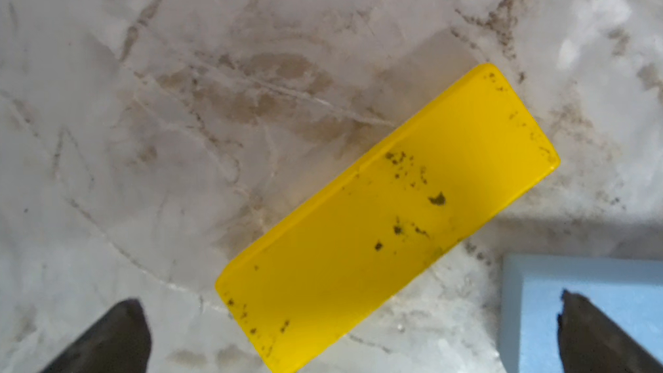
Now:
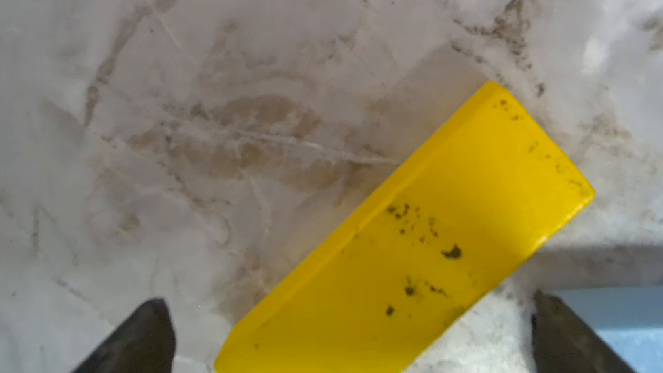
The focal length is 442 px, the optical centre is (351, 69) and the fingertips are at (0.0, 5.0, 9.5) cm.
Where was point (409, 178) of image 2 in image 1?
[408, 130]
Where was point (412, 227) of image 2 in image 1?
[406, 173]
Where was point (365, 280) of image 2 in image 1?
[360, 216]
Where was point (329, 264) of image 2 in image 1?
[329, 199]
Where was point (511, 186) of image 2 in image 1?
[492, 147]
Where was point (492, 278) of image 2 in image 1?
[469, 226]
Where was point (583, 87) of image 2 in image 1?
[557, 79]
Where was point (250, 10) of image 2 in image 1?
out of view
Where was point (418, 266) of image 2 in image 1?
[407, 209]
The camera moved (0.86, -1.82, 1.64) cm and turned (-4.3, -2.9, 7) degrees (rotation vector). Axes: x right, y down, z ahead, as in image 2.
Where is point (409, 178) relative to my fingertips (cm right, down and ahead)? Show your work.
In image 1: (408, 130)
Lens distortion: small
With the camera's turn undone = (408, 130) rotated by (4.3, 2.9, -7) degrees = (435, 88)
Disparity in y = 88 - 178 = -90 px
Pixels from centre = 88 - 69 = 19 px
Depth = (focal length × move down - pixels from centre × move ahead) / disparity = (442 × (-1.82) - 19 × 1.64) / (-90) = (-804.44 - 31.16) / (-90) = -835.6 / (-90) = 9.3 cm
Right of the camera ≈ 1.2 cm
Down from the camera ≈ 2.1 cm
From the fingertips = (right, down, depth) - fingertips = (1.2, 2.1, 9.3) - (0.0, 5.0, 9.5) = (1.2, -2.9, -0.2) cm
Would the fingertips close on that exact spot? no
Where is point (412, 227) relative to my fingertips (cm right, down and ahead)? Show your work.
In image 1: (406, 173)
Lens distortion: small
With the camera's turn undone = (406, 173) rotated by (4.3, 2.9, -7) degrees = (438, 131)
Disparity in y = 131 - 227 = -96 px
Pixels from centre = 131 - 69 = 62 px
Depth = (focal length × move down - pixels from centre × move ahead) / disparity = (442 × (-1.82) - 62 × 1.64) / (-96) = (-804.44 - 101.68) / (-96) = -906.12 / (-96) = 9.4 cm
Right of the camera ≈ 1.3 cm
Down from the camera ≈ 3.1 cm
From the fingertips = (right, down, depth) - fingertips = (1.3, 3.1, 9.4) - (0.0, 5.0, 9.5) = (1.3, -1.9, -0.1) cm
Would the fingertips close on that exact spot? maybe
